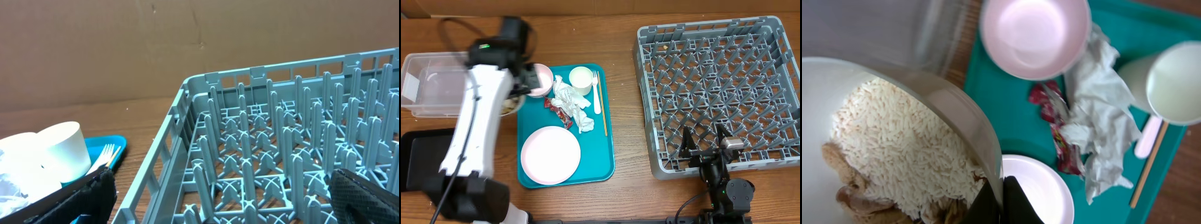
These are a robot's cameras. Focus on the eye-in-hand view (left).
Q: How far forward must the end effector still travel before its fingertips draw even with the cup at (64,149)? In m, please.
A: 0.211
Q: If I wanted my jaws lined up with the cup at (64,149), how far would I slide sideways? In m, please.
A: left by 0.246
